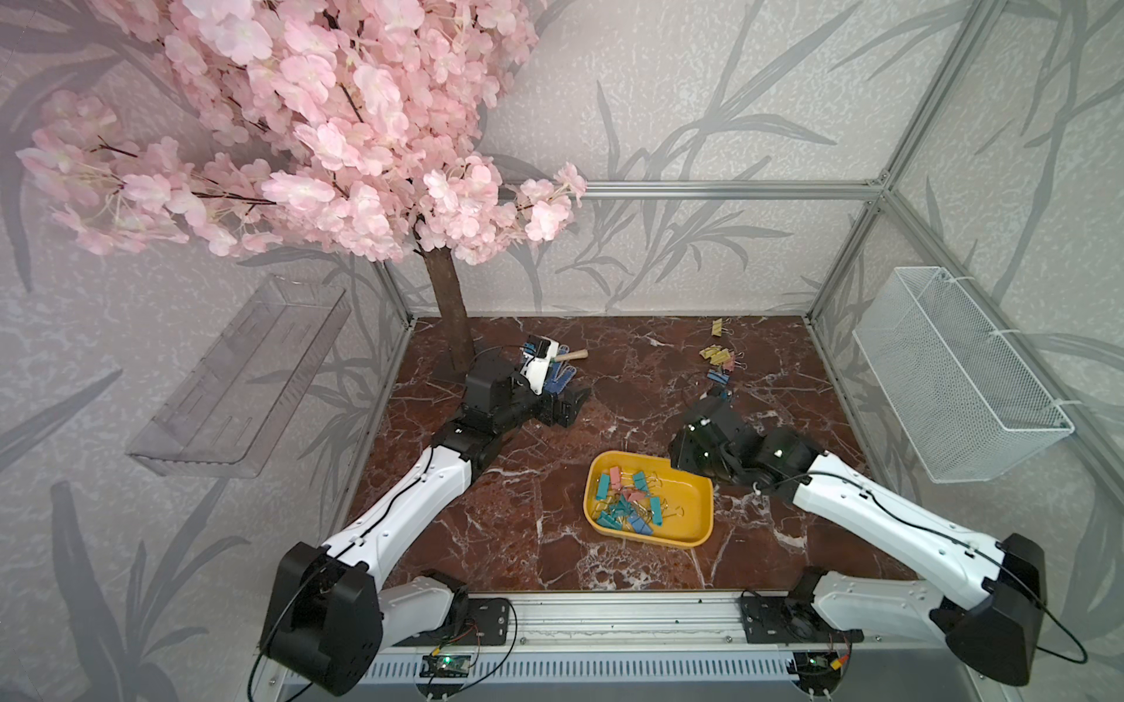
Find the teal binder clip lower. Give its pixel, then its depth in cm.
(605, 484), 89.1 cm
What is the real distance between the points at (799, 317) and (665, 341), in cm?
41.3
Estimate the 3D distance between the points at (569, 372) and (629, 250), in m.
0.352
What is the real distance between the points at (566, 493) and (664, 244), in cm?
65.4
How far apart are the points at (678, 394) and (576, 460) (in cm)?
30.5
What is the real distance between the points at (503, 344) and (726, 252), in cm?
64.1
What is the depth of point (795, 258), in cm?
114.0
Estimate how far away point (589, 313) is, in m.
1.257
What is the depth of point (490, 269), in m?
1.156
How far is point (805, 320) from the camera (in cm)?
124.9
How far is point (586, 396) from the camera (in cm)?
75.8
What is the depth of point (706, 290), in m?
1.220
